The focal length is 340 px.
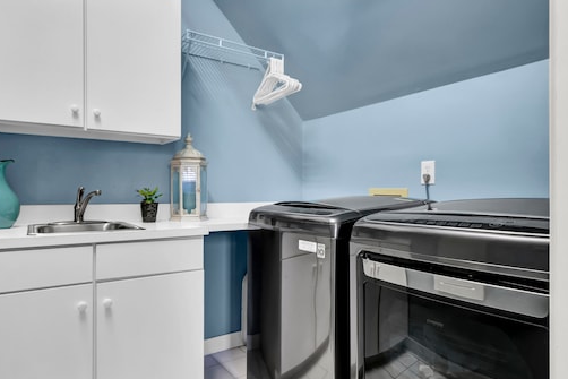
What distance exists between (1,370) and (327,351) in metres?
1.15

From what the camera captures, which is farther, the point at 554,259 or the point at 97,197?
the point at 97,197

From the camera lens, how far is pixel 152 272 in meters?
1.46

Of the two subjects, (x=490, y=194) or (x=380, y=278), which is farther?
(x=490, y=194)

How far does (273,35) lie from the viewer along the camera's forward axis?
2.24m

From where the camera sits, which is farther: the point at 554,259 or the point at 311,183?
the point at 311,183

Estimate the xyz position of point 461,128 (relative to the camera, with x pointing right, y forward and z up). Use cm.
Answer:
(90, 176, 31)

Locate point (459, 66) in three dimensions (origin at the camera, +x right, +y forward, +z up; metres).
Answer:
(0.87, 1.71, 0.61)

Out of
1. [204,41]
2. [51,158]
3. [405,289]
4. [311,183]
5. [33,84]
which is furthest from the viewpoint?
[311,183]

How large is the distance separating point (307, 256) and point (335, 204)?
1.04 feet

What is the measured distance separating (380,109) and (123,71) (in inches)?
58.8

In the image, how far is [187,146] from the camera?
2024mm

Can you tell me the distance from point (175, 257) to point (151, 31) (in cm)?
117

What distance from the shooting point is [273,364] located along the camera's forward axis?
145 cm

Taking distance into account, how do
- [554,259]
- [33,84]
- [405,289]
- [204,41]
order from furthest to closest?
[204,41]
[33,84]
[405,289]
[554,259]

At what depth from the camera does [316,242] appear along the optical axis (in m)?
1.26

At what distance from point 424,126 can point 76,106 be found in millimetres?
1794

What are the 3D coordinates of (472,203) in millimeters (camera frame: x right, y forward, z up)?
(664, 1212, -49)

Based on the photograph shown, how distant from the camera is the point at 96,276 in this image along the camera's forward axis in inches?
52.1

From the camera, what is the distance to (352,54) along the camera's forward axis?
6.60 ft

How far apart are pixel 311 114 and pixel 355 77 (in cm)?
55

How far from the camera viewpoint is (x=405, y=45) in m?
1.79

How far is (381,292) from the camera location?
104 cm
